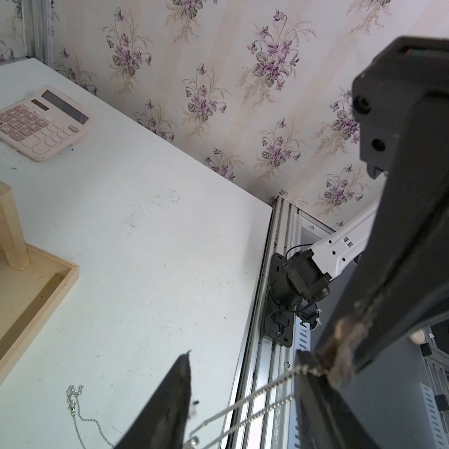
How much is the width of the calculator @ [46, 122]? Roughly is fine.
Roughly 15 cm.
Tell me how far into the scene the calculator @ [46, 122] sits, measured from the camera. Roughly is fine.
Around 50 cm.
